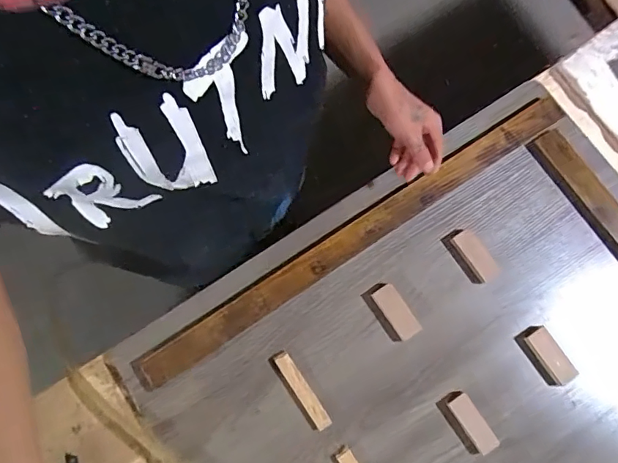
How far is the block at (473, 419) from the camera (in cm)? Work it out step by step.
Endpoints: (454, 397), (492, 451)
Actual size ≈ 9.1 cm
Size in pixels = sqrt((492 - 454)^2 + (451 - 397)^2) = 66 px
Focal length ≈ 470 px
Distance = focal length * actual size / size in pixels = 470 * 9.1 / 66 = 64.8 cm
